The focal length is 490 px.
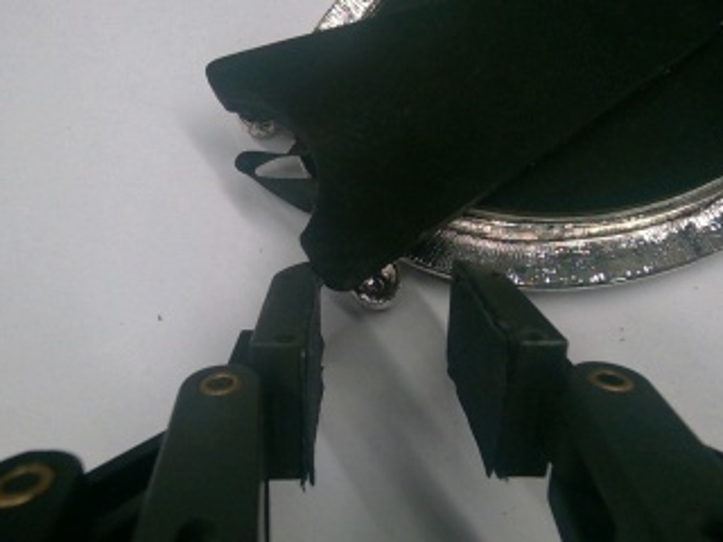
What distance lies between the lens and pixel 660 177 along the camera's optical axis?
0.390 feet

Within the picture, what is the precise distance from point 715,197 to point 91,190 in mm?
155

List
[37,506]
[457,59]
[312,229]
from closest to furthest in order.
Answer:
[37,506] < [312,229] < [457,59]

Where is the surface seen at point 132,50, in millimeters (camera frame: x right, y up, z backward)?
(-69, 66, -144)

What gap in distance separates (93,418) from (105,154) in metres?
0.07

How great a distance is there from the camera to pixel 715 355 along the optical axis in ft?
0.37

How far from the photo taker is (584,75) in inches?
4.81

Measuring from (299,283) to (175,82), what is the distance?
0.09m

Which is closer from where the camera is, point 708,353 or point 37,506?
point 37,506

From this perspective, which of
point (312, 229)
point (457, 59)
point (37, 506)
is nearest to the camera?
point (37, 506)

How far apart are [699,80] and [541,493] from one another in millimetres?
111

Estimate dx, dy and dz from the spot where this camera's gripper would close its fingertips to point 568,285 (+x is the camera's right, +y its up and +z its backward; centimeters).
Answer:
(4.3, 0.3, -0.2)

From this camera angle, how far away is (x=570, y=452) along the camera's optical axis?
0.06 m

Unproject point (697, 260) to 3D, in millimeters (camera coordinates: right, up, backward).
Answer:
(82, 2, -122)

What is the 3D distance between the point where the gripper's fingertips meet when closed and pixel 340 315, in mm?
11

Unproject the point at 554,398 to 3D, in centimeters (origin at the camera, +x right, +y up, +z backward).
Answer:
(2.7, -1.8, -6.9)

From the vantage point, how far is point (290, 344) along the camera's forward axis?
0.07 meters

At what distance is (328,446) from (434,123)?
76mm

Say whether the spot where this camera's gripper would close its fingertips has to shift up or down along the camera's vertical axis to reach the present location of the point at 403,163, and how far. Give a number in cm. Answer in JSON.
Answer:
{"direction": "up", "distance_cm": 3.0}

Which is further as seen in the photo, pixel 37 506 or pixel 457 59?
pixel 457 59

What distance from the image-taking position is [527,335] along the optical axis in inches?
2.73

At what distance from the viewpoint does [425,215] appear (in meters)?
0.10

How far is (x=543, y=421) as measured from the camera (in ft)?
0.23

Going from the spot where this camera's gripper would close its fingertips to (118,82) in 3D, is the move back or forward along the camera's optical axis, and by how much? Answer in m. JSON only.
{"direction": "forward", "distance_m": 0.027}

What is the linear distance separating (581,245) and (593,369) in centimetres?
5.6

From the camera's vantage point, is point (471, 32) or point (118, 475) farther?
point (471, 32)

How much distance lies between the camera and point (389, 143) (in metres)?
0.11
